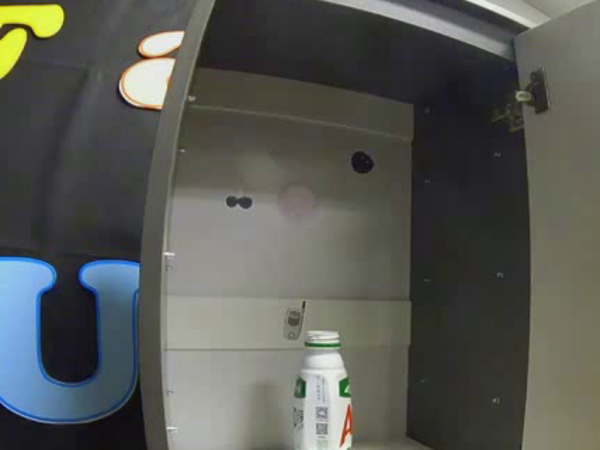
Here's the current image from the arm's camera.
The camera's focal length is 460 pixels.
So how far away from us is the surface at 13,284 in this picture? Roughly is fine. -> 66 centimeters
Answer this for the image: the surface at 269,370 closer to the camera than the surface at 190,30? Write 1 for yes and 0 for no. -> 0
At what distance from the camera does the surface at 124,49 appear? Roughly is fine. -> 83 centimeters
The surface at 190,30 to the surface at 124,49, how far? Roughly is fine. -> 62 centimeters
